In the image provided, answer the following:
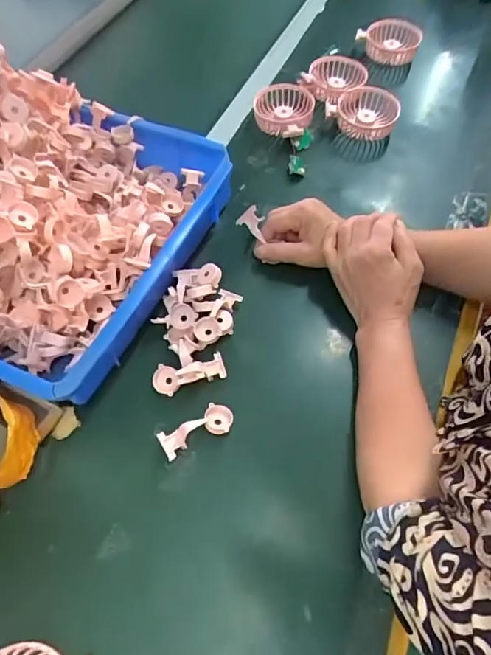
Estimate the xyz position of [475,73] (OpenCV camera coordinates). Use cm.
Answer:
(37.6, -41.4, 75.4)

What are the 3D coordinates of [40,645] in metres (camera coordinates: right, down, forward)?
(-0.169, 0.262, 0.382)

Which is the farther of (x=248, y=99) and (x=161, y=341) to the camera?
(x=248, y=99)

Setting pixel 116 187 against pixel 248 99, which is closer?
pixel 116 187

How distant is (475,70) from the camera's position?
758 mm

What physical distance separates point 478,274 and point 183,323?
0.337 metres

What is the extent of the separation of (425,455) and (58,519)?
33.4 cm

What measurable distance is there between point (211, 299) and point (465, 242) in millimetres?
289

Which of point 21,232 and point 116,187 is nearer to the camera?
point 21,232

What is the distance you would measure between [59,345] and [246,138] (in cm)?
41.3

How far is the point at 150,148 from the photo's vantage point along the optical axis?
2.014ft

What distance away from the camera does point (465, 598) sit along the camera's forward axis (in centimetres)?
24.6

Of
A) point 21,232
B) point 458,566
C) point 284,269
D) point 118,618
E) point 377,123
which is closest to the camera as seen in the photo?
point 458,566

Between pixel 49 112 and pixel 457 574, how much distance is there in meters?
0.637

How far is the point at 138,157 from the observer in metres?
0.627

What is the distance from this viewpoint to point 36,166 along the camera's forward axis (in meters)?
0.515

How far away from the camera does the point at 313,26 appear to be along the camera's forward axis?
0.822m

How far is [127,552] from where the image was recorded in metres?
0.419

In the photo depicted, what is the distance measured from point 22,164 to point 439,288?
0.484m

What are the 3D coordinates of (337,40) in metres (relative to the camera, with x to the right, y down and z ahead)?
(0.158, -0.494, 0.798)

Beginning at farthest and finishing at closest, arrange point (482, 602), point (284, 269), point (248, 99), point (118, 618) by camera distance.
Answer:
1. point (248, 99)
2. point (284, 269)
3. point (118, 618)
4. point (482, 602)

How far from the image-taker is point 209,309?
51.8 cm

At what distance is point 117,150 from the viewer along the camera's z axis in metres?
0.613
